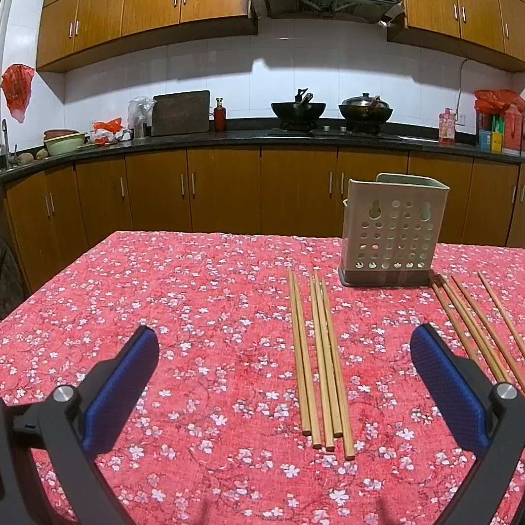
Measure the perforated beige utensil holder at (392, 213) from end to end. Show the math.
Physical span ~ 15.6 cm
Edge pixels: (389, 286), (397, 174)
Span in pixels = sqrt((397 - 389)**2 + (286 - 174)**2) = 112 px
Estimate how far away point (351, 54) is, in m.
1.727
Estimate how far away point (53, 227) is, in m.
1.309
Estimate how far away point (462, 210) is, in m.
1.539
